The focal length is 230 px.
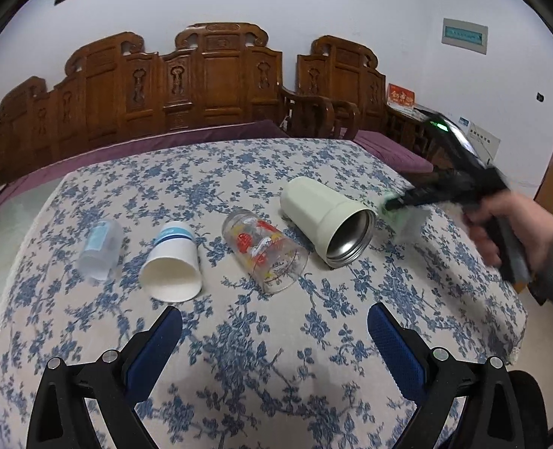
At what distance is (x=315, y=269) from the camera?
30.3 centimetres

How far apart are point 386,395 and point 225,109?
1.35 m

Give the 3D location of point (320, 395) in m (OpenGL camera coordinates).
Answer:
(0.044, -0.163, -0.175)

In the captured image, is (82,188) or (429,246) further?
(82,188)

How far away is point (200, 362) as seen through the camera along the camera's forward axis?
7.49 inches

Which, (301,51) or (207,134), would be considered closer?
(207,134)

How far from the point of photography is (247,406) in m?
0.16

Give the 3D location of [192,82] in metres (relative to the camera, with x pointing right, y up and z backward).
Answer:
(-0.457, 0.794, -1.038)

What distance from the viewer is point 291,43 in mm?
1102

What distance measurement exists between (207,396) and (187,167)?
479 mm

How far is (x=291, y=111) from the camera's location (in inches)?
43.72

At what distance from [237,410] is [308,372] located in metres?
0.08

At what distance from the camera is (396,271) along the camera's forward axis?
31.2cm

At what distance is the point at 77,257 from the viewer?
266mm

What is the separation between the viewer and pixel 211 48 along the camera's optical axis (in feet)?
3.21

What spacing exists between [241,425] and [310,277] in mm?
197

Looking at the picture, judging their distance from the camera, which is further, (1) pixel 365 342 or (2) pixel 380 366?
(1) pixel 365 342
